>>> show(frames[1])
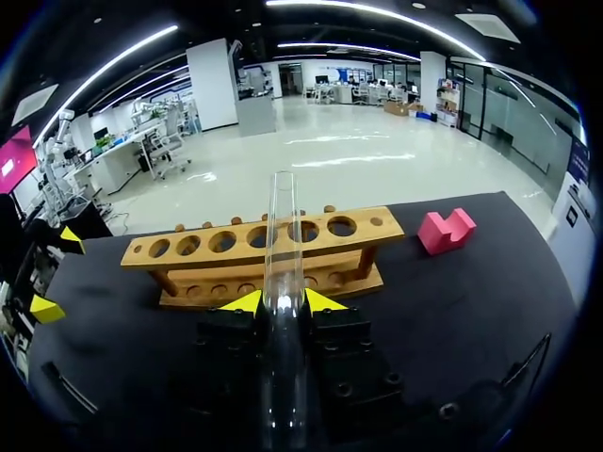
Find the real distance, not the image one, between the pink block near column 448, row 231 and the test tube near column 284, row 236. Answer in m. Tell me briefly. Looks like 0.20 m.
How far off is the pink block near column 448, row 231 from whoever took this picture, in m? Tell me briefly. Approximately 0.18 m.
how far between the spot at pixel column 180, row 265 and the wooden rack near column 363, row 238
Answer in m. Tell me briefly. My estimate is 0.13 m.
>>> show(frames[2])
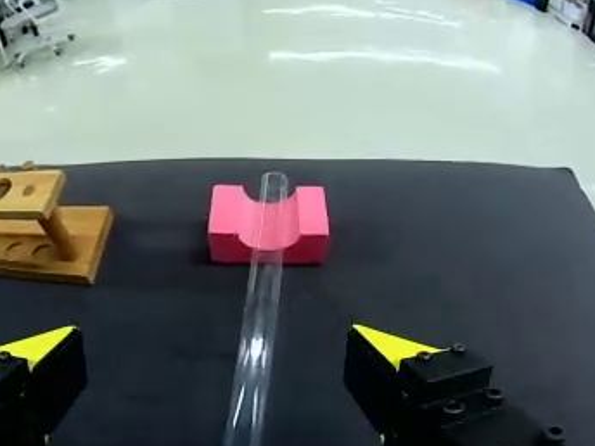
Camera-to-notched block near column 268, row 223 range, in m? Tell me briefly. Maybe 0.25 m.
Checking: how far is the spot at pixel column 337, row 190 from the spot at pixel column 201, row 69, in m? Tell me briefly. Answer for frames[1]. approx 4.29 m
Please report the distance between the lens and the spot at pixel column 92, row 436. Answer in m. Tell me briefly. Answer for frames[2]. Estimated at 0.17 m.
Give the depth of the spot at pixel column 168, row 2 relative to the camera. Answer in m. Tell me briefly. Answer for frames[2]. Somewhere near 2.92 m.
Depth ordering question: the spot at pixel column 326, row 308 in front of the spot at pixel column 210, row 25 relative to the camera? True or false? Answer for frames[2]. True
